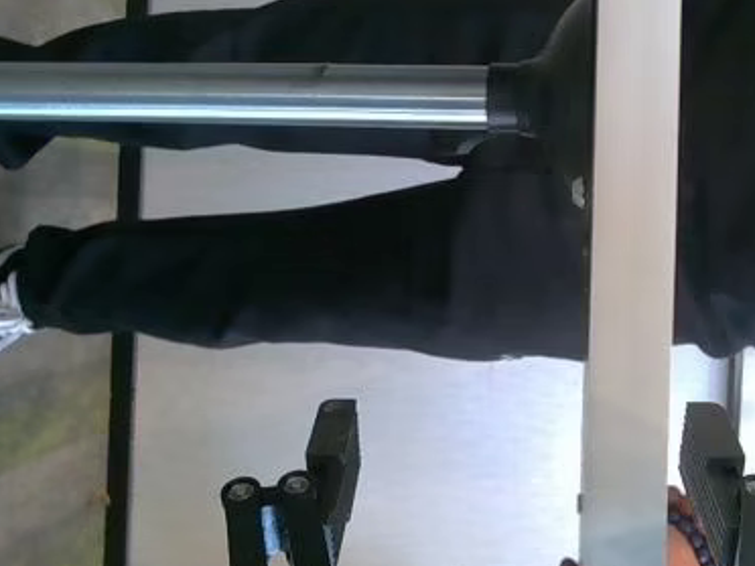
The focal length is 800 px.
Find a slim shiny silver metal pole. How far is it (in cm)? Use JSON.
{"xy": [396, 96], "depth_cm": 35.0}
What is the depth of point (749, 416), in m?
1.145
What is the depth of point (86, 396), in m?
1.238
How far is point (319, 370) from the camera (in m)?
1.270
